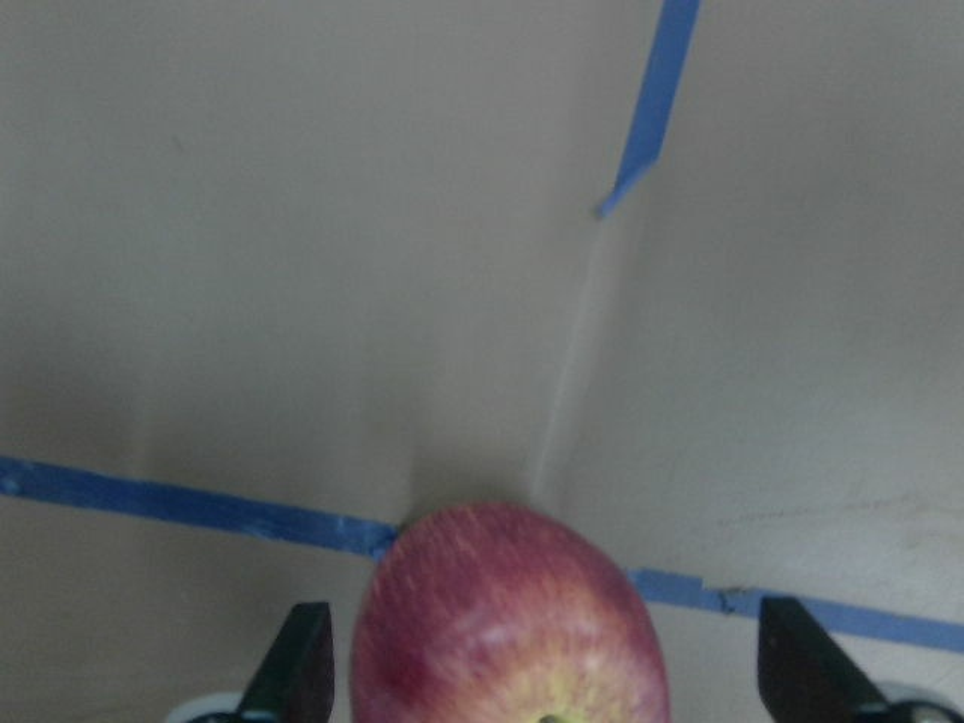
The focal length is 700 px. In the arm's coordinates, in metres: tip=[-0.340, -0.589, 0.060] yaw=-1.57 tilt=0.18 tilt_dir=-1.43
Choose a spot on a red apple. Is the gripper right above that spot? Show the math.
Red apple: pixel (497, 618)
Going straight down, the gripper lands at: (491, 527)
Gap right in the picture: about -0.005 m
Gap up in the picture: about -0.012 m
Picture right, in the arm's axes = (cos(yaw), sin(yaw)) = (cos(-1.57), sin(-1.57)) = (0.001, -1.000)
Picture up, in the arm's axes = (-sin(yaw), cos(yaw)) = (1.000, 0.001)
Move = gap right * picture right + gap up * picture up = -0.005 * (0.001, -1.000) + (-0.012) * (1.000, 0.001) = (-0.012, 0.005) m
Target = tip + move = (-0.340, -0.589) + (-0.012, 0.005) = (-0.352, -0.584) m
Length of the move = sqrt((-0.012)^2 + 0.005^2) = 0.013 m
Lined up (within 0.02 m)? 0.013 < 0.02, so yes
